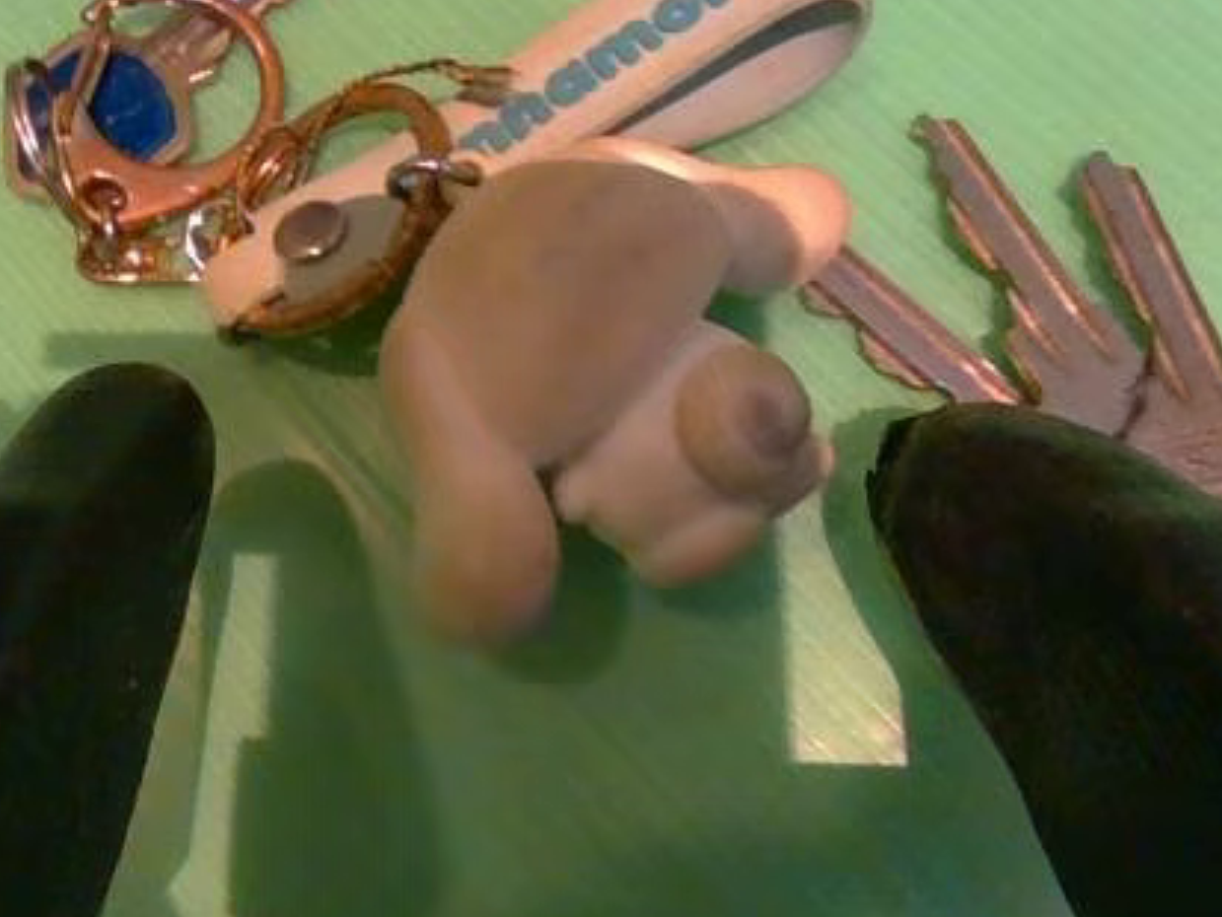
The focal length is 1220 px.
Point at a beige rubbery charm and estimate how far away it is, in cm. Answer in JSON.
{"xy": [563, 383], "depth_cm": 9.6}
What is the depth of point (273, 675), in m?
0.12
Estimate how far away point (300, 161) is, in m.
0.13
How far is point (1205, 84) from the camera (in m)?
0.13
